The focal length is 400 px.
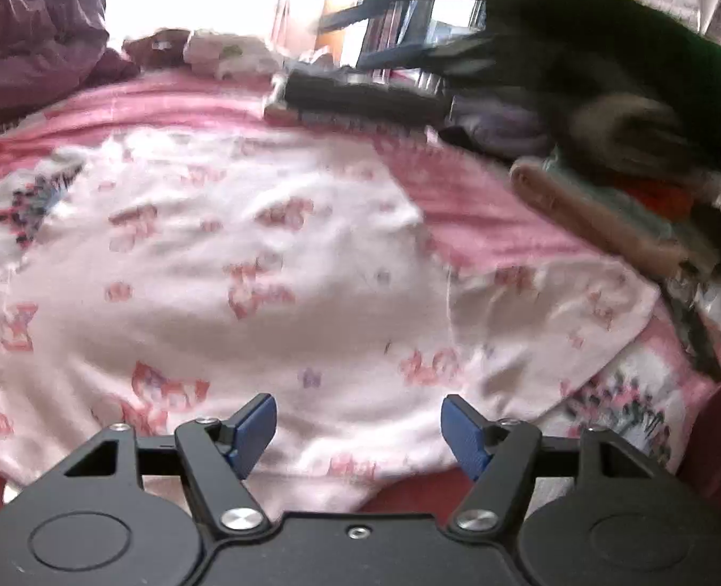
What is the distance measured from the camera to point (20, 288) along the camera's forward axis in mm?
162

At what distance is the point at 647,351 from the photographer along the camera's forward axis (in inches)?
10.29

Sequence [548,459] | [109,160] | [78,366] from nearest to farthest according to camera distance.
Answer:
1. [548,459]
2. [78,366]
3. [109,160]

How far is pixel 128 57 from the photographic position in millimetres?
610

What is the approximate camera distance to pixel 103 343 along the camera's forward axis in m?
0.159

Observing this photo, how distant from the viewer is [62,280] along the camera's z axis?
6.95 inches

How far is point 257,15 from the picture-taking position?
2.693m

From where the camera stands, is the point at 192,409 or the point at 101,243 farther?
the point at 101,243

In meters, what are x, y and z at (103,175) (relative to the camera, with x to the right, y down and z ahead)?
(-0.206, -0.097, 0.263)

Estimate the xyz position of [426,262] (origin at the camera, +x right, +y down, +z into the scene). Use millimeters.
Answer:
(44, -21, 268)

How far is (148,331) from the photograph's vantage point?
172mm

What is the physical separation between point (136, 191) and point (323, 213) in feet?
0.467

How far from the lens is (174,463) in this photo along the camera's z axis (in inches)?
3.34

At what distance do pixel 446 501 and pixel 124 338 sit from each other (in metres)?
0.164

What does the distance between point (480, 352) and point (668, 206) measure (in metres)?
0.334

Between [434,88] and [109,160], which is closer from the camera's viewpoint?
[109,160]

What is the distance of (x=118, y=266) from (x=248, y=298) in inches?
3.23

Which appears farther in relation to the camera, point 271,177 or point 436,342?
point 271,177

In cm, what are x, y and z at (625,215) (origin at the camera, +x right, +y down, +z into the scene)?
(29.7, -9.1, 37.0)

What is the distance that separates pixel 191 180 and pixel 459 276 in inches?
8.38

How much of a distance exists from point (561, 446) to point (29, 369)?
20.9 centimetres

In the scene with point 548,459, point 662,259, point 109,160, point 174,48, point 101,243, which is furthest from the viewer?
point 174,48

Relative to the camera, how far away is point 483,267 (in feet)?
0.926
